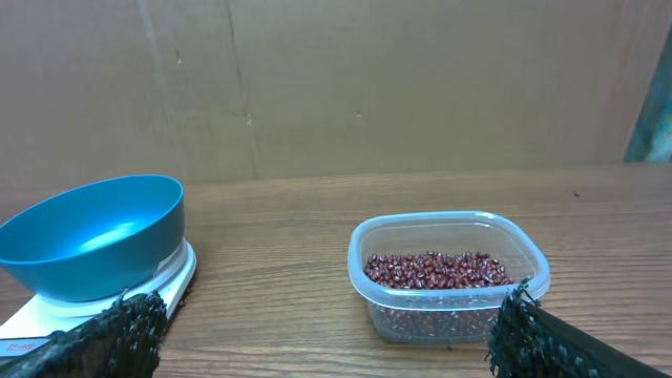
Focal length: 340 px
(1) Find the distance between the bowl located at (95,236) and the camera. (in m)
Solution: Roughly 0.399 metres
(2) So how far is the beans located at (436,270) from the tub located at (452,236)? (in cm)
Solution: Roughly 5.0 centimetres
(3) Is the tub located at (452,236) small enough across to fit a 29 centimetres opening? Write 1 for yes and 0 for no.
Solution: 1
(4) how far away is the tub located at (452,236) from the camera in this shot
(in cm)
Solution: Roughly 34.8 centimetres
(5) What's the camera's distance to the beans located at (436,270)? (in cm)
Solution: Roughly 31.5 centimetres
